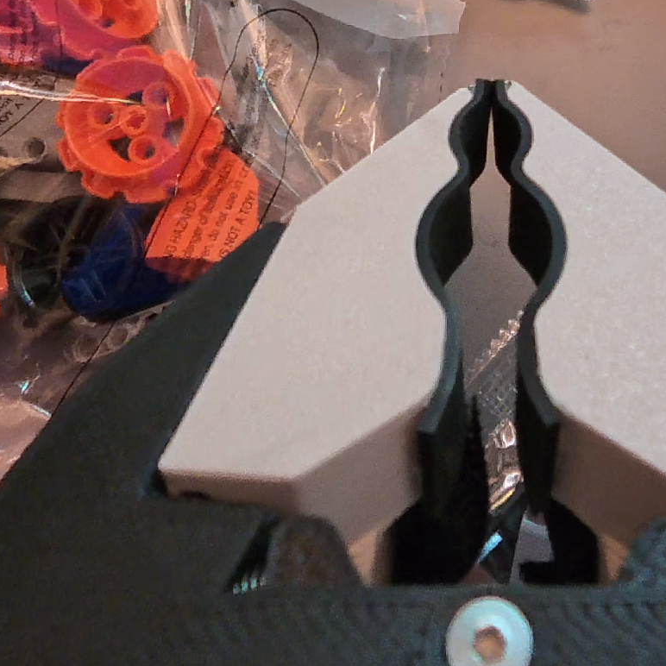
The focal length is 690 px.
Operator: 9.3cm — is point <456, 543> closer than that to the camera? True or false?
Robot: False
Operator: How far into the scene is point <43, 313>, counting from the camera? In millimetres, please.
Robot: Roughly 182mm
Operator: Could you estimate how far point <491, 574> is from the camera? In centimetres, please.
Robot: Roughly 17.2cm
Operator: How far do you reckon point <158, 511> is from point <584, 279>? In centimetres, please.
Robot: Roughly 5.0cm
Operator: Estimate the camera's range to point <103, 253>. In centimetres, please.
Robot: Roughly 17.8cm
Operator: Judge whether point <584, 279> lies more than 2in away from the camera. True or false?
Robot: True
